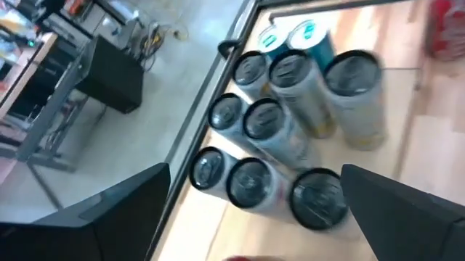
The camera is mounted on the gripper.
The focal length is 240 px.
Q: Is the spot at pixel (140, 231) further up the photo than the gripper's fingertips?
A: No.
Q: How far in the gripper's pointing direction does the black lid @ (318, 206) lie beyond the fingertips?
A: In the gripper's forward direction, the gap from the tips to the black lid @ (318, 206) measures 6.9 centimeters.
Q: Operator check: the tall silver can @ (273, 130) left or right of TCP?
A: For alignment with the tall silver can @ (273, 130), the direction of travel is right.
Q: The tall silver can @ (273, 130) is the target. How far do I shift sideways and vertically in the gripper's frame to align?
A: To line the gripper up with the tall silver can @ (273, 130) in its own frame, it should move 3.1 centimeters to the right and 2.9 centimeters down.
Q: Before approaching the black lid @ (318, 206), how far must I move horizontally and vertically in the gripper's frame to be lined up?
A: The in-plane displacement from the gripper axis to the black lid @ (318, 206) amounts to 6.1 centimeters to the right and 7.1 centimeters down.
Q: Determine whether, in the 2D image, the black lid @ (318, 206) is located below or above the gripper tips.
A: In the 2D image, the black lid @ (318, 206) is below the gripper tips.
